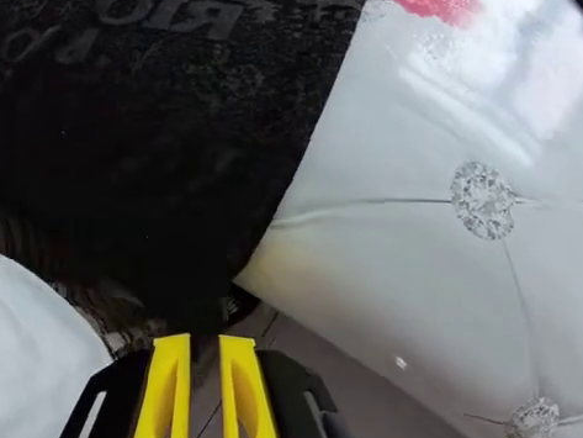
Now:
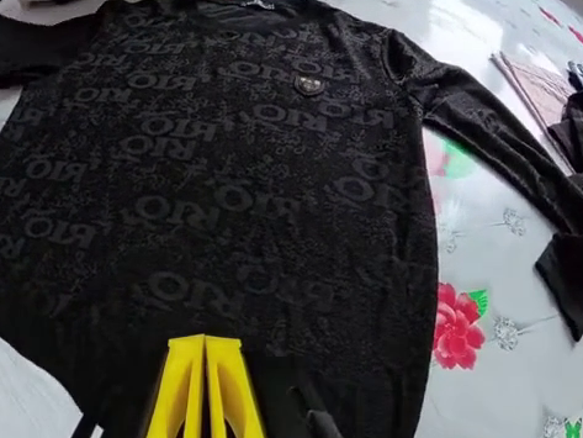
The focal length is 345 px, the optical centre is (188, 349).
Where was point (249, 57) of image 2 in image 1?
out of view
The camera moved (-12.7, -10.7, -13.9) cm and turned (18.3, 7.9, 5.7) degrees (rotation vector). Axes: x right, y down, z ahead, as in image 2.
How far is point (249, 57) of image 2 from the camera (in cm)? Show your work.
Same point in image 1: out of view, so can't triangulate
Depth: about 35.6 cm
